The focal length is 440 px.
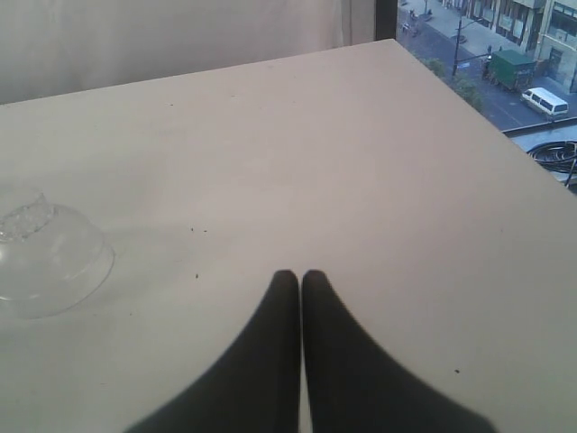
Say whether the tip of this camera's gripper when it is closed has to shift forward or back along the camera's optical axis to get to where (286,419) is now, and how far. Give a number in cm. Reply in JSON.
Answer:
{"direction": "back", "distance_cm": 6.0}

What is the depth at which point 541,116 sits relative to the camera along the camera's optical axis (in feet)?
5.609

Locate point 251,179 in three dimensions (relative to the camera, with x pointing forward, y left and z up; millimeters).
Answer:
(447, 36, 18)

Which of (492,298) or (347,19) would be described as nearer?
(492,298)

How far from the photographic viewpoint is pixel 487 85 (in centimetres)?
189.5

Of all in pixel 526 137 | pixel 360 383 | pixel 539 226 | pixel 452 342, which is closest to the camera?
pixel 360 383

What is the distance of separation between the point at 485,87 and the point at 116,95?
1.700 meters

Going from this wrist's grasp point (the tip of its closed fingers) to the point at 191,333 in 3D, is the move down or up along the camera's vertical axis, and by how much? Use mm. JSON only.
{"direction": "down", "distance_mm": 61}

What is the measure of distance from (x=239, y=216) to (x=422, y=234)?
16.0 centimetres

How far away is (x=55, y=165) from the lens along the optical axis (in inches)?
19.87

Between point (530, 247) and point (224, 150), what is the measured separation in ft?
1.027

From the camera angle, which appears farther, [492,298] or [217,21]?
[217,21]

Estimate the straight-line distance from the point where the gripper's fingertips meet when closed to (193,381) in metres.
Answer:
0.192

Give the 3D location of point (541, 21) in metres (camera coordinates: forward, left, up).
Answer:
(1.733, -0.981, 0.682)

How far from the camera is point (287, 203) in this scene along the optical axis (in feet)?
1.353

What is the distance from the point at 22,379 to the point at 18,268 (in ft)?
0.268

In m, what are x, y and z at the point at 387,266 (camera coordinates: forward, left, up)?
(0.340, -0.076, -0.053)

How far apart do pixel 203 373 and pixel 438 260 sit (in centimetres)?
18.9

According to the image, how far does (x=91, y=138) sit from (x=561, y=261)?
0.505m

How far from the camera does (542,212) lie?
37.2cm

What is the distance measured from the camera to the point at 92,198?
447mm

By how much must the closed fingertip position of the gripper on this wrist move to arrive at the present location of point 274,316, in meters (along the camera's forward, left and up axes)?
(-0.029, 0.004, 0.009)

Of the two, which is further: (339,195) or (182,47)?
(182,47)

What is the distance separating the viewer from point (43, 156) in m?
0.522

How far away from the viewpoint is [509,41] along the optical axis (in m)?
1.847

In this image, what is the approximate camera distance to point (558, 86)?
1.751m

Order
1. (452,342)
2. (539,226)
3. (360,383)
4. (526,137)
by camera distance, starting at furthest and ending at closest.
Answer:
(526,137) → (539,226) → (452,342) → (360,383)
